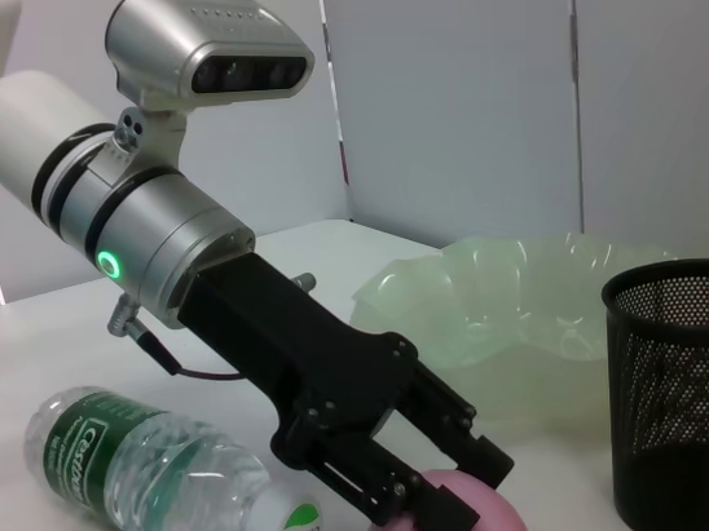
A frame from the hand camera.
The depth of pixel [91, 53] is 792 millimetres.
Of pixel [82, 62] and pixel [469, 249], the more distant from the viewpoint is pixel [82, 62].
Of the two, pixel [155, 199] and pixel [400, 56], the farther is pixel [400, 56].
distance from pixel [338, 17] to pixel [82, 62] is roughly 274 millimetres
